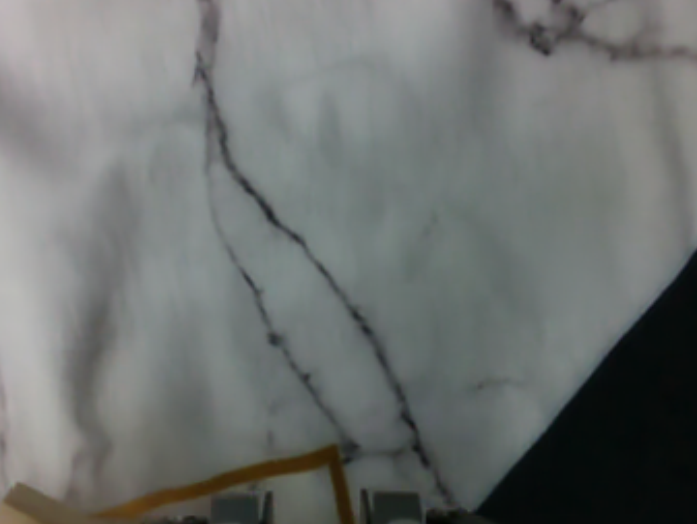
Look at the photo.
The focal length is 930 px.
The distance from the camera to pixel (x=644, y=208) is 0.310 m.
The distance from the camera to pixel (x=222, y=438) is 0.314 m.
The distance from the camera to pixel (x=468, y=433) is 0.319 m.
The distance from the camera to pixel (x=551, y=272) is 0.312 m.
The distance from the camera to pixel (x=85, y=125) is 0.294 m.
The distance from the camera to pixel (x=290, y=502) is 0.318 m.
